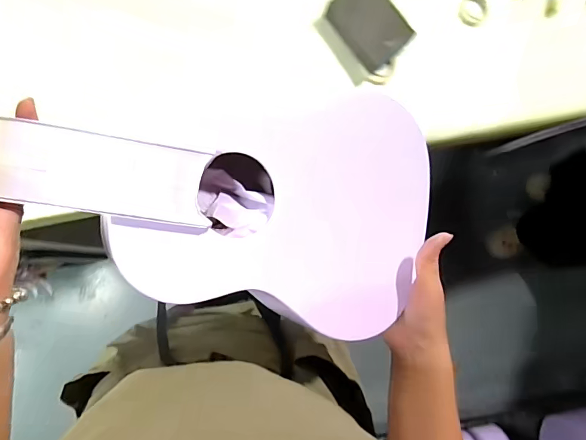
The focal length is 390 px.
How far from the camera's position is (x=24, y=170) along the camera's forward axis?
0.212m

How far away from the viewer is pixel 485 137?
1.887ft

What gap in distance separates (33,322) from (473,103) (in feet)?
3.894

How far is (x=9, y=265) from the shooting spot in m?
0.200

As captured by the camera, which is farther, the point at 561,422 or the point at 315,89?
the point at 561,422

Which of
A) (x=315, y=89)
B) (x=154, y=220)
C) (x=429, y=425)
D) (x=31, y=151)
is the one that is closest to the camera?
(x=31, y=151)

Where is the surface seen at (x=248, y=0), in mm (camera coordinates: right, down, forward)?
(-55, -269, 509)

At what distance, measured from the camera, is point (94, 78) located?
454mm

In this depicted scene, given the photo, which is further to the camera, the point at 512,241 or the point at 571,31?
the point at 512,241

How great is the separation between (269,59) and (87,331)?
3.313ft

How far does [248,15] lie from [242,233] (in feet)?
1.115

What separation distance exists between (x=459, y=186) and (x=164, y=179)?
1066mm

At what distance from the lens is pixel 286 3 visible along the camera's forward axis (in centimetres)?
51.6

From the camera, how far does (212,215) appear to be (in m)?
0.284

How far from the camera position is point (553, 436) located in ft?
3.749

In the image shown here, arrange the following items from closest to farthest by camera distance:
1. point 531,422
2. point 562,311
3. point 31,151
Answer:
point 31,151
point 531,422
point 562,311

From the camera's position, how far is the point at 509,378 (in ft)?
4.038

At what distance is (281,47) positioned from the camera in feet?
1.662

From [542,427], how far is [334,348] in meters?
1.077

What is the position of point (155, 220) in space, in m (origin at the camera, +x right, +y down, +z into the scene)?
(-0.087, 0.001, 0.249)

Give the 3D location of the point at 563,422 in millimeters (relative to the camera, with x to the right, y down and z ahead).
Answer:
(788, 593, 1122)

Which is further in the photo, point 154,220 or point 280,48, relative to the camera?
point 280,48

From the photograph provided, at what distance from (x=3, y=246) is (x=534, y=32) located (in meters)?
0.685
